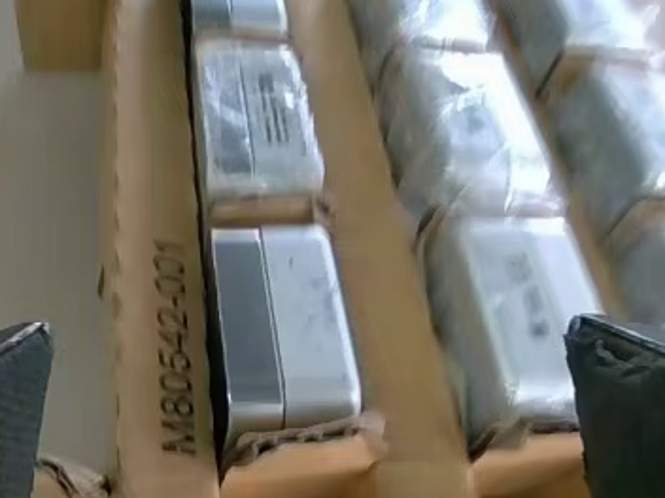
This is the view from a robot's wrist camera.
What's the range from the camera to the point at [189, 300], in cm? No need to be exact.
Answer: About 14 centimeters
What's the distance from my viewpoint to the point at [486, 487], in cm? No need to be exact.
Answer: About 15 centimeters
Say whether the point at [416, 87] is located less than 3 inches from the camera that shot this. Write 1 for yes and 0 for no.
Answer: 0
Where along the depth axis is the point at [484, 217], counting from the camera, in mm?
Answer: About 157 millimeters
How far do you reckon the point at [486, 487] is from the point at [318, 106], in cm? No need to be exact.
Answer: About 9 centimeters
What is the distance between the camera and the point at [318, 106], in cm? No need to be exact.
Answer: About 18 centimeters
